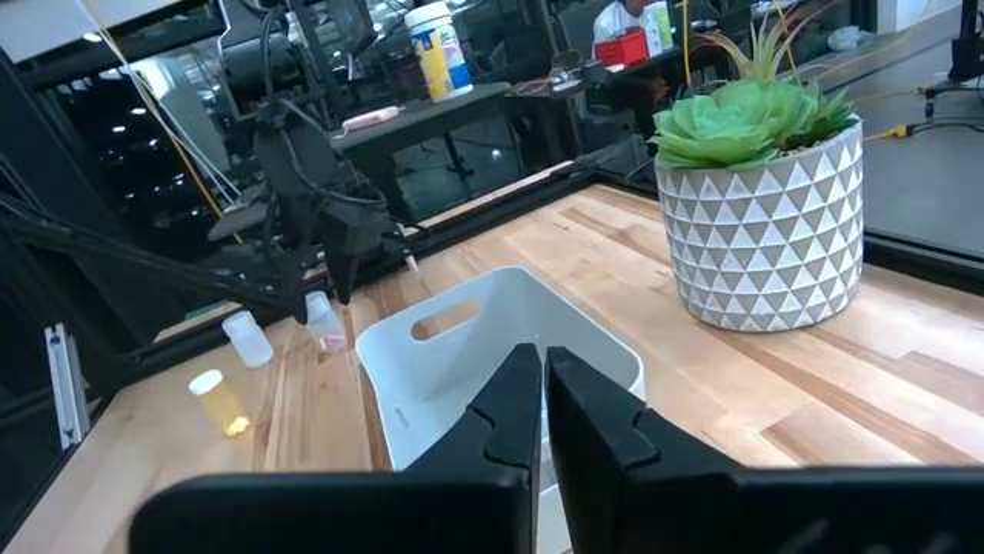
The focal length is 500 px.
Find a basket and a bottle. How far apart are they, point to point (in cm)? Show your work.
Basket: at (428, 374), depth ≈ 41.0 cm
Bottle: at (240, 328), depth ≈ 57.5 cm
Difference in the image plane ≈ 24.2 cm
Depth difference = 57.5 - 41.0 = 16.5 cm
Distance = sqrt(difference in the image plane^2 + depth difference^2) = sqrt(24.2^2 + 16.5^2) = 29.3 cm
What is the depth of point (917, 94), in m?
3.109
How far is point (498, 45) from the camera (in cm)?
313.9
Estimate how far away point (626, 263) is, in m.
0.535
